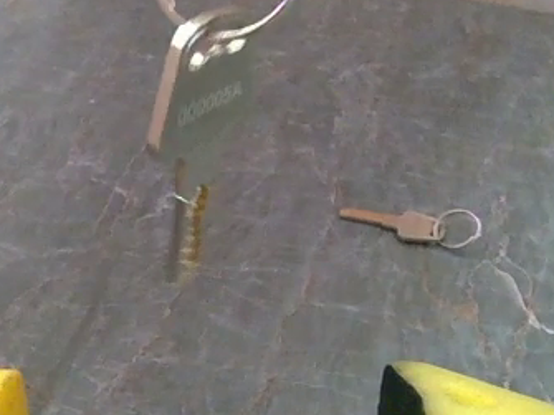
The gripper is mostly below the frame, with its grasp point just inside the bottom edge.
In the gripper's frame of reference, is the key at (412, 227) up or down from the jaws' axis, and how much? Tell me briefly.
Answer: It's 0.103 m down.
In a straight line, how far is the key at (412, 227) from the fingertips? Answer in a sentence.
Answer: Measured from the fingertips, the key at (412, 227) is 0.260 m away.
